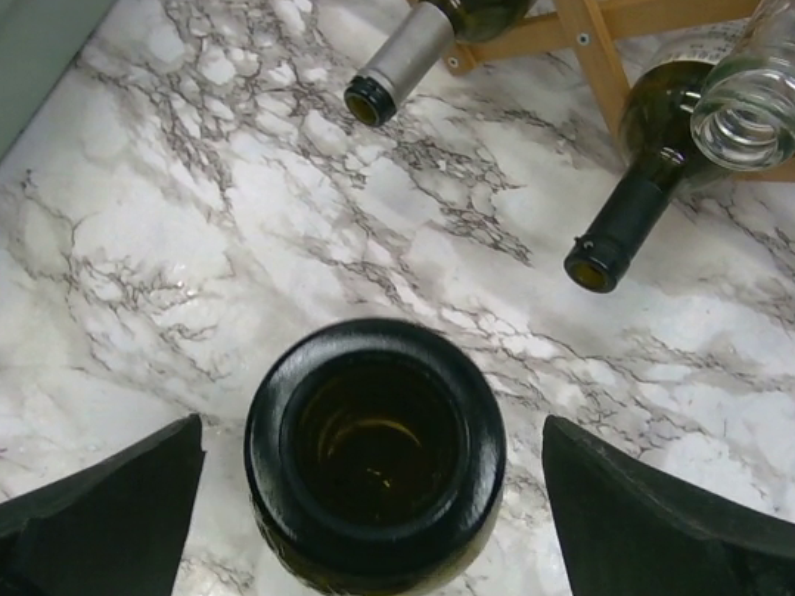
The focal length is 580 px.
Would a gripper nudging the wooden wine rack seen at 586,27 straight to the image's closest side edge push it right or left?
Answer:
right
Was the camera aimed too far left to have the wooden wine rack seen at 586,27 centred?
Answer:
yes
